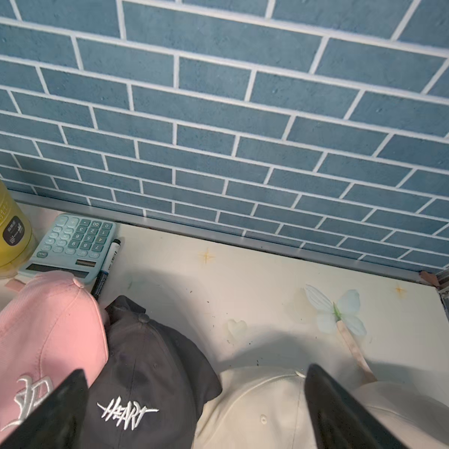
By how much should the gripper move forward to bring its tips level with the marker at (115, 245)?
1) 22.0 cm 2) 35.2 cm 3) 56.3 cm 4) 90.0 cm
=> 2
For the TCP to reach the cap at (154, 385), what translation is needed in the TCP frame?
1) left: 4.2 cm, up: 19.4 cm and forward: 12.7 cm 2) left: 4.2 cm, down: 19.4 cm and forward: 12.7 cm 3) right: 4.2 cm, up: 19.4 cm and forward: 12.7 cm 4) right: 4.2 cm, down: 19.4 cm and forward: 12.7 cm
=> 2
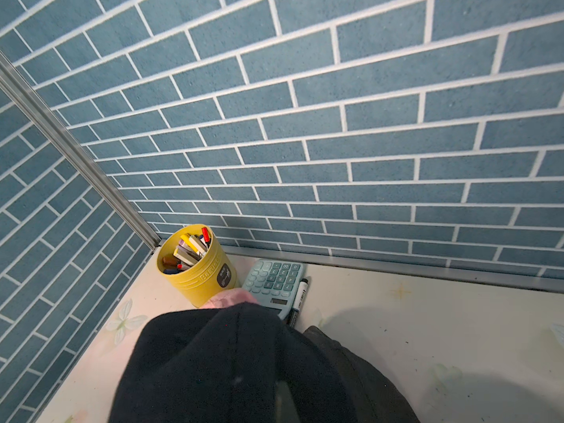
By how much should the gripper move forward to bring its tips level with the marker at (303, 282)?
1) 19.4 cm 2) 38.1 cm
=> 2
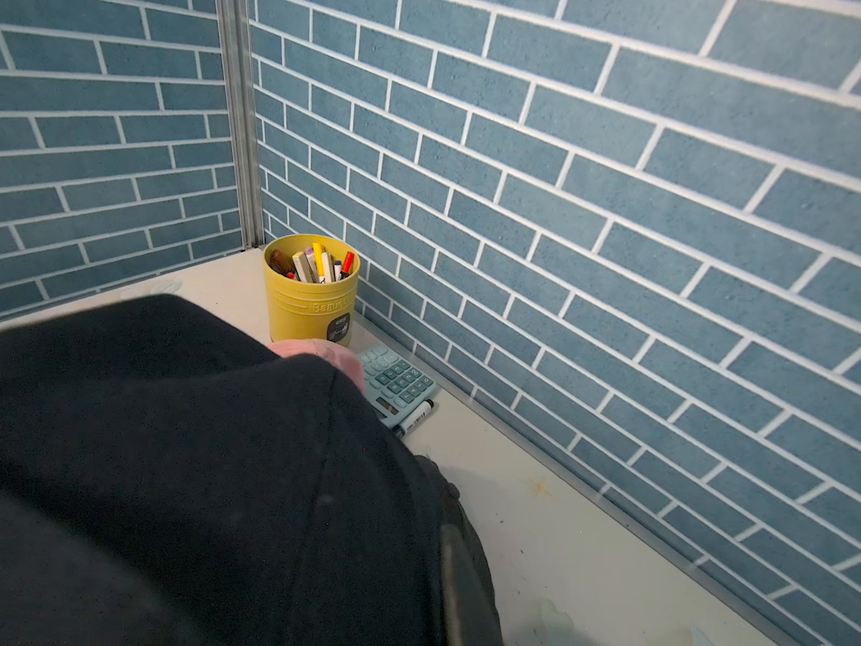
By how much should the gripper move forward to bring its tips level with the calculator?
1) 37.0 cm 2) 21.2 cm 3) 7.0 cm 4) 12.2 cm
=> 1
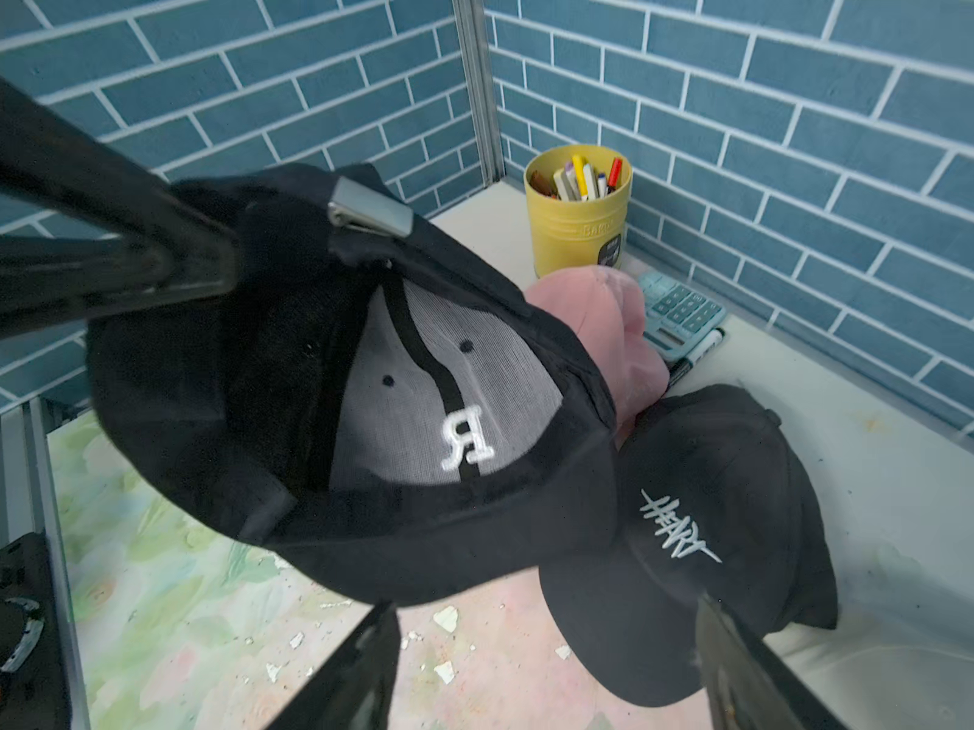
By how much should the gripper move forward to bring its tips level with the marker at (683, 366)?
1) 26.1 cm 2) 18.5 cm 3) 36.8 cm 4) 52.0 cm
=> 3
